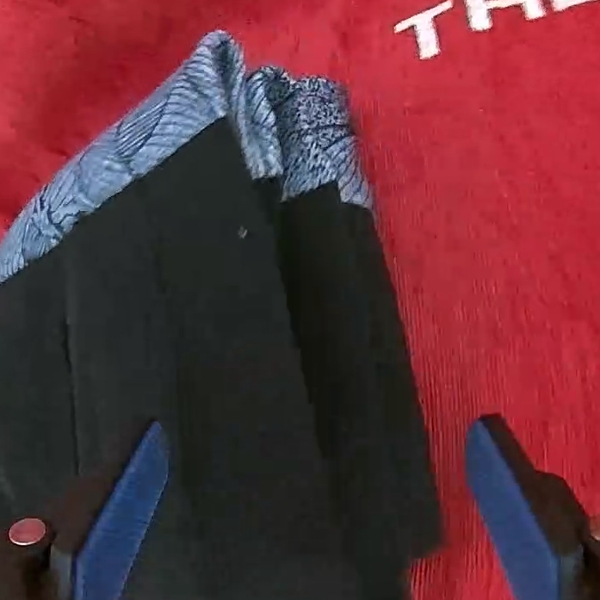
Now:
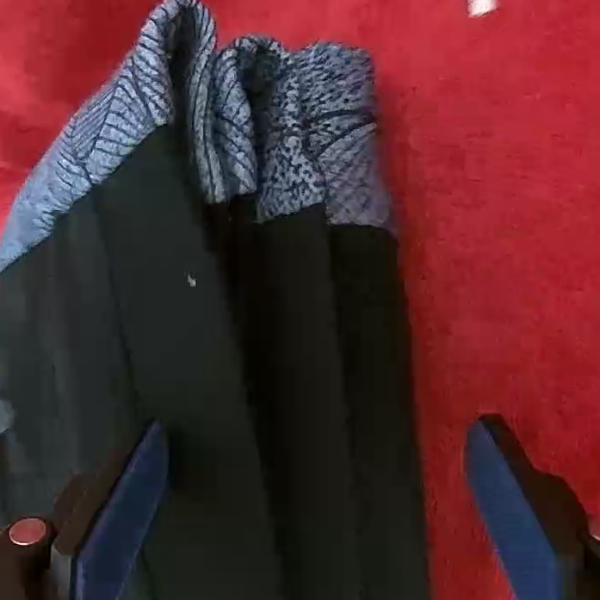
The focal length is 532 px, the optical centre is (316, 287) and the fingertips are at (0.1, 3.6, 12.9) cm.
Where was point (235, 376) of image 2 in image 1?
[286, 321]
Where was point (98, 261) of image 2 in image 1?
[139, 239]
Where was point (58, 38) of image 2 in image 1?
[50, 79]
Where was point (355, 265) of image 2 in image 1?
[356, 233]
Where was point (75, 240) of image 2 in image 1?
[108, 229]
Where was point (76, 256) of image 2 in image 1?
[107, 244]
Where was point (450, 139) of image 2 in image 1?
[412, 149]
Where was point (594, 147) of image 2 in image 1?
[524, 146]
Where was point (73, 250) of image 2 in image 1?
[104, 239]
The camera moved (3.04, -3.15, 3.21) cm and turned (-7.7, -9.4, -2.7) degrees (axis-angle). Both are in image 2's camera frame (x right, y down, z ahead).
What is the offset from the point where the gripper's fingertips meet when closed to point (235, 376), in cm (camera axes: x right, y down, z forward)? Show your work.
Match in image 1: (286, 321)
Lens distortion: small
With the camera's turn undone = (286, 321) rotated by (7.7, 9.4, 2.7) degrees = (374, 250)
Parallax in x = 374 - 235 = 139 px
Pixels from centre = 374 - 316 = 58 px
Depth = (focal length * move right - pixels from centre * move ahead) / parallax = (532 * 3.04 - 58 * 3.21) / 139 = (1617.28 - 186.18) / 139 = 1431.1 / 139 = 10.3 cm
Right of the camera = (x - centre x) * depth / focal length = (235 - 316) * 10.3 / 532 = -1.6 cm
Down from the camera = (y - centre y) * depth / focal length = (376 - 287) * 10.3 / 532 = 1.7 cm
From the fingertips = (right, down, depth) - fingertips = (-1.6, 1.7, 10.3) - (0.1, 3.6, 12.9) = (-1.7, -1.9, -2.6) cm
Between the fingers? no
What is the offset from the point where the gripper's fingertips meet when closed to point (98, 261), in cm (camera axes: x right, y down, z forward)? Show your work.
Match in image 1: (139, 239)
Lens distortion: noticeable, but triangulation still works here
With the camera's turn undone = (139, 239) rotated by (7.7, 9.4, 2.7) degrees = (233, 163)
Parallax in x = 233 - 98 = 135 px
Pixels from centre = 233 - 316 = -83 px
Depth = (focal length * move right - pixels from centre * move ahead) / parallax = (532 * 3.04 - (-83) * 3.21) / 135 = (1617.28 - (-266.43)) / 135 = 1883.71 / 135 = 14.0 cm
Right of the camera ~ -6.1 cm
Down from the camera ~ -0.7 cm
From the fingertips = (right, down, depth) - fingertips = (-6.1, -0.7, 14.0) - (0.1, 3.6, 12.9) = (-6.2, -4.3, 1.1) cm
Between the fingers? no
